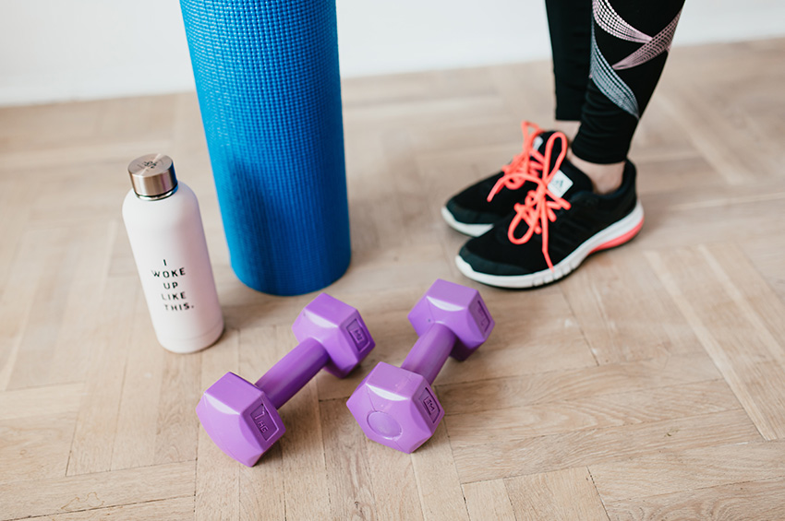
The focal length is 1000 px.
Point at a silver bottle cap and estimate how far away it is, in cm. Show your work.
Position in the image: (152, 176)
Edges: (129, 163), (175, 189)
Apparent span = sqrt((175 - 129)**2 + (189 - 163)**2) = 53 px
Actual span ~ 5.0 cm
Distance from the camera = focal length * actual span / apparent span = 1000 * 5.0 / 53 = 94.3 cm
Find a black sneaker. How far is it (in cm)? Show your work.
Position in the image: (553, 230)
Edges: (464, 274), (634, 189)
Apparent span = sqrt((634 - 464)**2 + (274 - 189)**2) = 190 px
Actual span ~ 21.3 cm
Distance from the camera = focal length * actual span / apparent span = 1000 * 21.3 / 190 = 112.1 cm
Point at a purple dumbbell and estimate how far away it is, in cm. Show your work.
Position in the image: (263, 398)
Edges: (213, 441), (357, 312)
Apparent span = sqrt((357 - 213)**2 + (441 - 312)**2) = 193 px
Actual span ~ 18.4 cm
Distance from the camera = focal length * actual span / apparent span = 1000 * 18.4 / 193 = 95.3 cm
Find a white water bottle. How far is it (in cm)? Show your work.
Position in the image: (171, 255)
Edges: (147, 156), (195, 349)
Apparent span = sqrt((195 - 147)**2 + (349 - 156)**2) = 199 px
Actual span ~ 19.4 cm
Distance from the camera = focal length * actual span / apparent span = 1000 * 19.4 / 199 = 97.5 cm
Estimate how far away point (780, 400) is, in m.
0.99
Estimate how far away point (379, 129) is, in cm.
141.9
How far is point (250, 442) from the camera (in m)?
0.90
